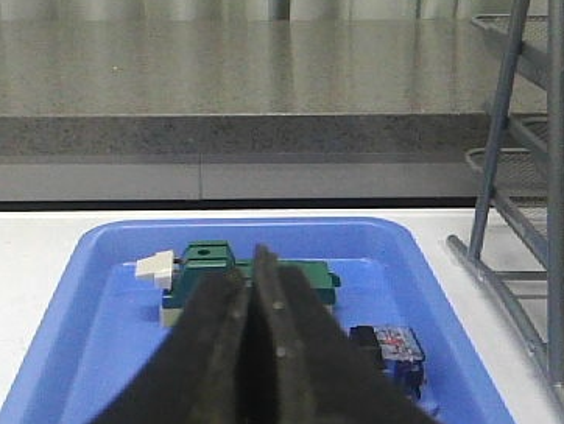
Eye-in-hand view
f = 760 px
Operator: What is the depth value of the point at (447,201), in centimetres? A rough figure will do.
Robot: Approximately 75 centimetres.
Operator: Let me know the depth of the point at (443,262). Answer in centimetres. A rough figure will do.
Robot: 64 centimetres.
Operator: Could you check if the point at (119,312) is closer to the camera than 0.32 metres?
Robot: No.
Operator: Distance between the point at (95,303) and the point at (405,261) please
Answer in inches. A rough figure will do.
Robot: I'd say 9 inches.
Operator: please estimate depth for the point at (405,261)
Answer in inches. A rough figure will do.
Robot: I'd say 23 inches.
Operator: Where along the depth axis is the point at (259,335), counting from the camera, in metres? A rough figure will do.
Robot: Roughly 0.11 metres.
